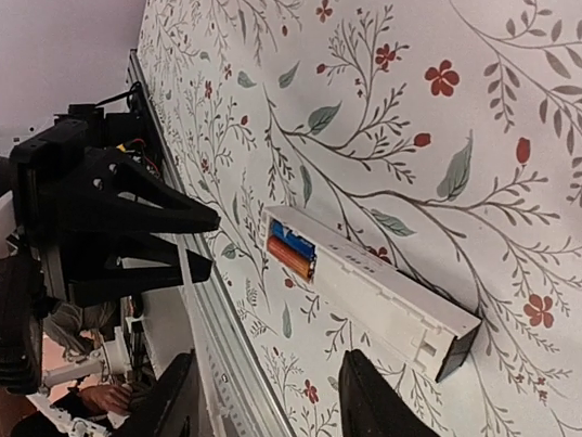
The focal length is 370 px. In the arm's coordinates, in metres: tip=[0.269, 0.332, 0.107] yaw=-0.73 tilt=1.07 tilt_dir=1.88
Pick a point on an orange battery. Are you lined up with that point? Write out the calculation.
Orange battery: pixel (301, 266)
Spot straight below the gripper: (432, 305)
Error right in the image ≈ -0.085 m
Error up in the image ≈ 0.005 m
Image right, in the arm's axes = (cos(yaw), sin(yaw)) = (cos(-0.73), sin(-0.73)) = (0.745, -0.667)
Image up, in the arm's axes = (-sin(yaw), cos(yaw)) = (0.667, 0.745)
Move = error right × image right + error up × image up = -0.085 × (0.745, -0.667) + 0.005 × (0.667, 0.745) = (-0.060, 0.060) m
Goal = tip + move = (0.269, 0.332) + (-0.060, 0.060) = (0.209, 0.392) m
Length of the move = √((-0.060)² + 0.060²) = 0.085 m
Lined up (within 0.02 m)? 0.085 ≥ 0.02, so no
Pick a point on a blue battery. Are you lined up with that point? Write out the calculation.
Blue battery: pixel (299, 244)
Spot straight below the gripper: (432, 305)
Error right in the image ≈ -0.086 m
Error up in the image ≈ 0.018 m
Image right, in the arm's axes = (cos(yaw), sin(yaw)) = (cos(-0.73), sin(-0.73)) = (0.745, -0.667)
Image up, in the arm's axes = (-sin(yaw), cos(yaw)) = (0.667, 0.745)
Move = error right × image right + error up × image up = -0.086 × (0.745, -0.667) + 0.018 × (0.667, 0.745) = (-0.052, 0.071) m
Goal = tip + move = (0.269, 0.332) + (-0.052, 0.071) = (0.217, 0.403) m
Length of the move = √((-0.052)² + 0.071²) = 0.088 m
Lined up (within 0.02 m)? 0.088 ≥ 0.02, so no
